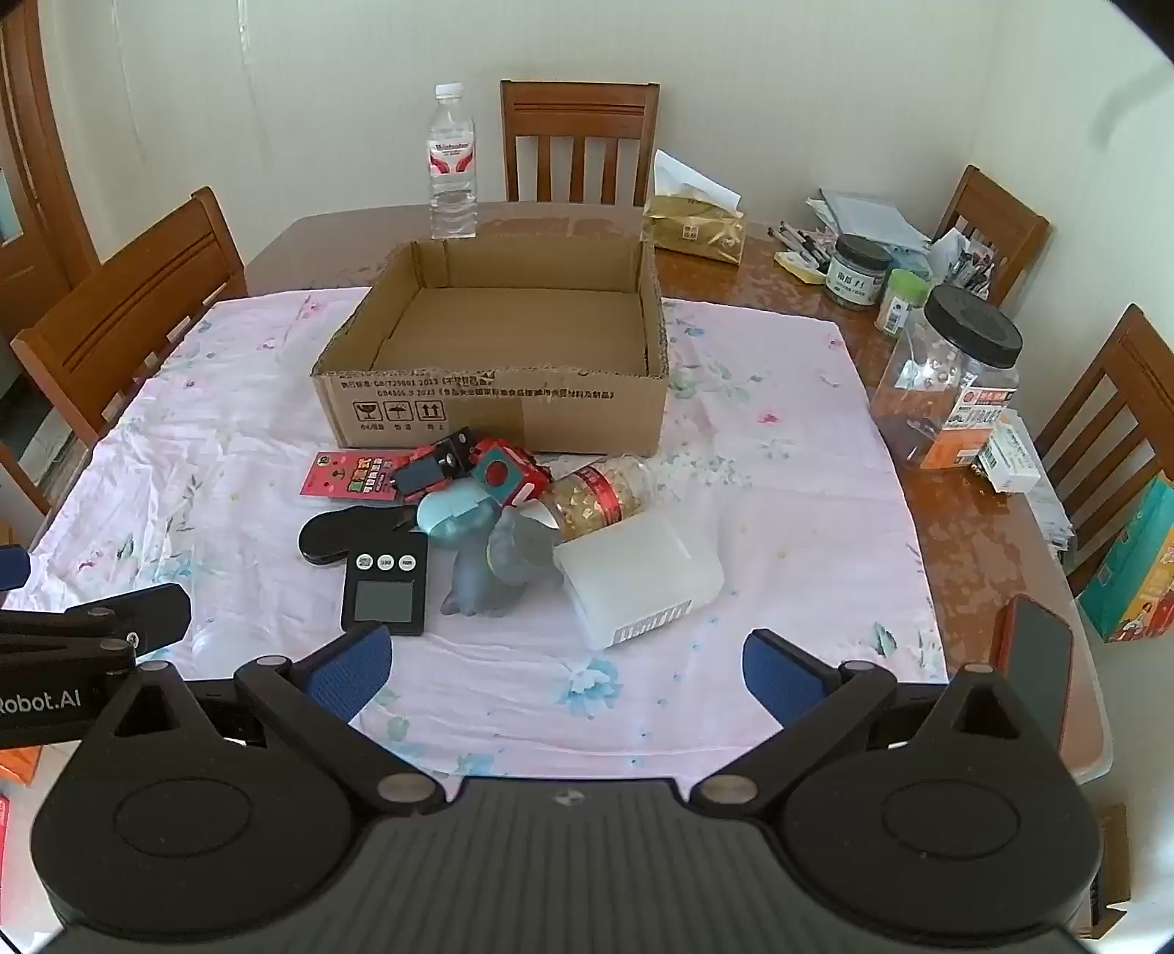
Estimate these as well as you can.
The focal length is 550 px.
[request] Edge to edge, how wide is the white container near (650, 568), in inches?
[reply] Just about 3.4 inches.
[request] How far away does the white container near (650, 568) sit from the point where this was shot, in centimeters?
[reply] Its depth is about 30.5 centimeters.
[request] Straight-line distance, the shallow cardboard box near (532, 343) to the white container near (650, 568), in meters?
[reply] I get 0.264 meters.
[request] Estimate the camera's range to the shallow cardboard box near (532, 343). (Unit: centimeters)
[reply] Approximately 47.9 centimeters.
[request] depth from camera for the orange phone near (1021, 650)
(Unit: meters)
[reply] Its depth is about 0.287 meters.
